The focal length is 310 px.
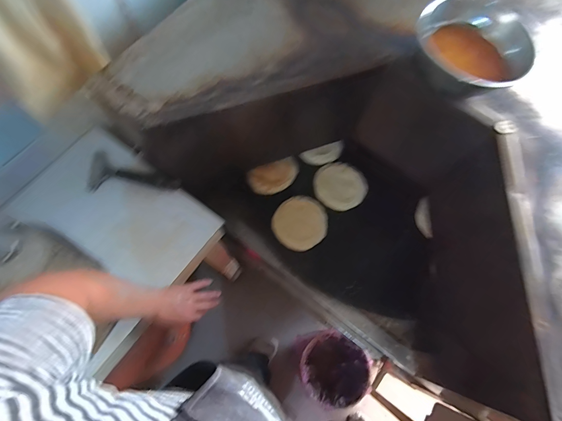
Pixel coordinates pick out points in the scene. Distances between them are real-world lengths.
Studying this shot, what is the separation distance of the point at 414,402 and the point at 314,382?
587 mm

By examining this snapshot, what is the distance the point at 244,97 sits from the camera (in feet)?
1.70

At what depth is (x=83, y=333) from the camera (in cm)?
28.1

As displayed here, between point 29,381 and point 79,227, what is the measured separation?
52.3 centimetres

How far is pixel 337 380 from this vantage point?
1.12 meters

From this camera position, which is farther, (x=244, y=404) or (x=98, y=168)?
(x=98, y=168)

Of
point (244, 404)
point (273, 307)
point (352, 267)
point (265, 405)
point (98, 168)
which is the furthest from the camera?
point (273, 307)

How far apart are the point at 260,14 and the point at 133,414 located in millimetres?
646

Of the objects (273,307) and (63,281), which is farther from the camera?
(273,307)

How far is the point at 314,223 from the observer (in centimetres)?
75.5

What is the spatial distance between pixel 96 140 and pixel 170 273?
37.3 cm

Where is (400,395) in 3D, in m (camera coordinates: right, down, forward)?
(0.544, 0.844, 1.388)

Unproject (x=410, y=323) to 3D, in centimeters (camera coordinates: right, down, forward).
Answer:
(32.2, 28.1, 75.8)

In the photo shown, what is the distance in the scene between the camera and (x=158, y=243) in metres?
0.63

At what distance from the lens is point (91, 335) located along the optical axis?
29.4 centimetres

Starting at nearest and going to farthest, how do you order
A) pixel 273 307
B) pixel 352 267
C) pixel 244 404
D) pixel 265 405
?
pixel 244 404 < pixel 265 405 < pixel 352 267 < pixel 273 307

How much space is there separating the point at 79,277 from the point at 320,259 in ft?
1.78

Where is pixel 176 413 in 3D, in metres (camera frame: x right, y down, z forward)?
(-0.087, 0.170, 0.255)

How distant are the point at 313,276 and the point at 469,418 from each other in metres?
0.46

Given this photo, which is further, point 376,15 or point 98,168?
point 98,168

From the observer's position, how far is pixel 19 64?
478mm

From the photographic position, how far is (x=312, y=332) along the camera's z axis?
3.904 ft

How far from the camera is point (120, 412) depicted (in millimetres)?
232
